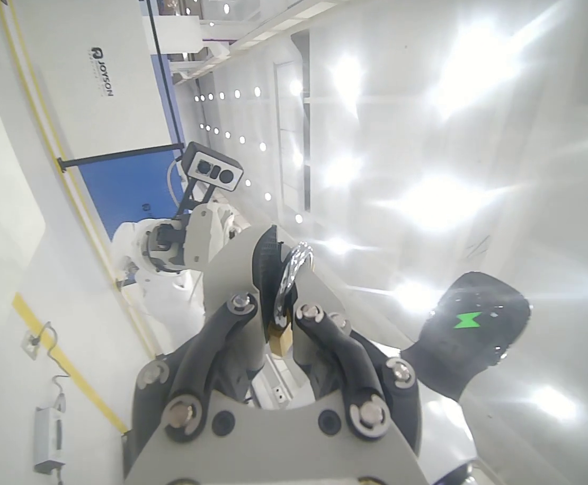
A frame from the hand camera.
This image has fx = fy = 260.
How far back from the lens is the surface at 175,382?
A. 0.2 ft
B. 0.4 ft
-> A. 0.2 ft
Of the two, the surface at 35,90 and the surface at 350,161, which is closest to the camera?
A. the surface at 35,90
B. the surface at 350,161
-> A. the surface at 35,90
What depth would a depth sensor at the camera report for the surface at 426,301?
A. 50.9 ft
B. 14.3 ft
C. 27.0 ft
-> B. 14.3 ft
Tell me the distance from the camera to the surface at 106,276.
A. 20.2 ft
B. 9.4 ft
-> B. 9.4 ft
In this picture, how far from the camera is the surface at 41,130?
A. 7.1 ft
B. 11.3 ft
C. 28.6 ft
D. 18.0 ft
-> A. 7.1 ft
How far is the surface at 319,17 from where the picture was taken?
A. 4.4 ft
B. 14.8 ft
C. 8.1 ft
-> B. 14.8 ft
